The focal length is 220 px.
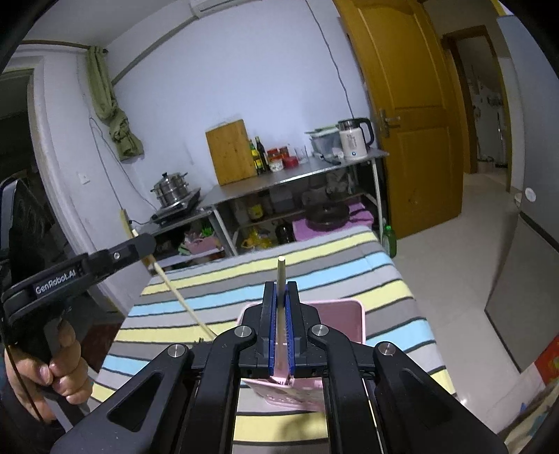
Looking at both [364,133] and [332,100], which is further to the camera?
[332,100]

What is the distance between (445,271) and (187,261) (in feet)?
5.776

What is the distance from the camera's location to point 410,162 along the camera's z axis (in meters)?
1.213

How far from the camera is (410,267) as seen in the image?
1233mm

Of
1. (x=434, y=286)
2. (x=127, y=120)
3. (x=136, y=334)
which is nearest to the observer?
(x=136, y=334)

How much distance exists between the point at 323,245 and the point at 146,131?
168.0 cm

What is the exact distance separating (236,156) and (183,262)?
2.756 ft

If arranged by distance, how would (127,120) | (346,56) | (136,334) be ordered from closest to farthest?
(136,334), (346,56), (127,120)

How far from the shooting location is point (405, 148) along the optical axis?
1169mm

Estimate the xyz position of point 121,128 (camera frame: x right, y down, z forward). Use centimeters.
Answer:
(-122.7, -82.9, 120.7)

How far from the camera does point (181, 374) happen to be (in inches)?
2.07

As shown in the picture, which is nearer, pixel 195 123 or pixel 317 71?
pixel 317 71

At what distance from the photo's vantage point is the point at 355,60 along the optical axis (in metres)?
1.168

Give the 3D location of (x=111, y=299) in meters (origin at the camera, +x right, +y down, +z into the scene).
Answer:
(-1.201, 0.478, 1.152)

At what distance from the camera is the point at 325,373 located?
0.064 m

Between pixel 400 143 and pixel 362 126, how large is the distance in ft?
0.985

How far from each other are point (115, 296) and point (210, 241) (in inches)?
31.99

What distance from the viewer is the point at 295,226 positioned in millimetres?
1515

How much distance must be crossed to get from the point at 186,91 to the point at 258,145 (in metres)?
0.731

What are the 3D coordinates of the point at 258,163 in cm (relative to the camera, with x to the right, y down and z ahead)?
(-13.8, -51.2, 150.5)

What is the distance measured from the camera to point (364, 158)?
109.3 centimetres

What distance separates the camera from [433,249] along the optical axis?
127.6cm

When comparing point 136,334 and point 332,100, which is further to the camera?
point 332,100
